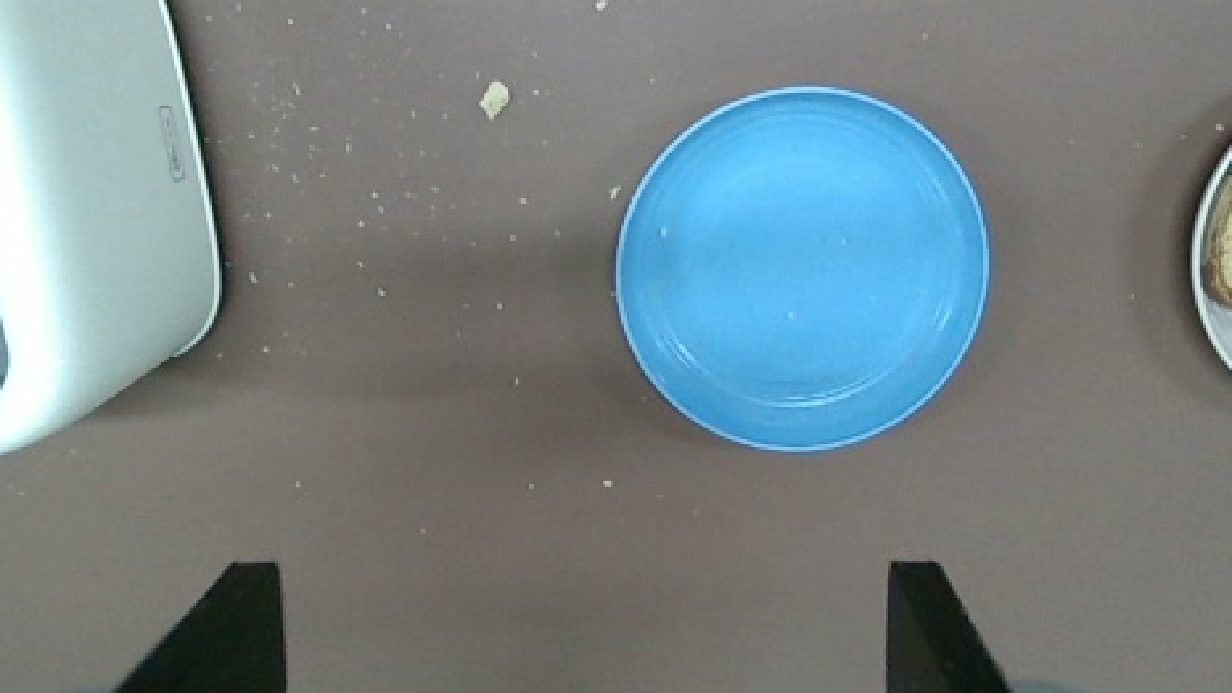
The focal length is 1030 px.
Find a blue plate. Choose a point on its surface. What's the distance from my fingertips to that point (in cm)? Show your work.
Where the fingertips would meet: at (589, 584), depth ~ 16.4 cm
Blue plate: at (799, 257), depth ~ 56.1 cm
Forward = object depth - fingertip depth = 56.1 - 16.4 = 39.7 cm
Right of the fingertips ~ 9.0 cm
Down from the fingertips ~ -2.9 cm
Distance = sqrt(forward**2 + right**2 + down**2) = sqrt(39.7**2 + 9.0**2 + (-2.9)**2) = 40.8 cm
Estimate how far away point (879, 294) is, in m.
0.564
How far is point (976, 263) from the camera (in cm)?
54.5
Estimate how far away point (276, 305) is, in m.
0.564
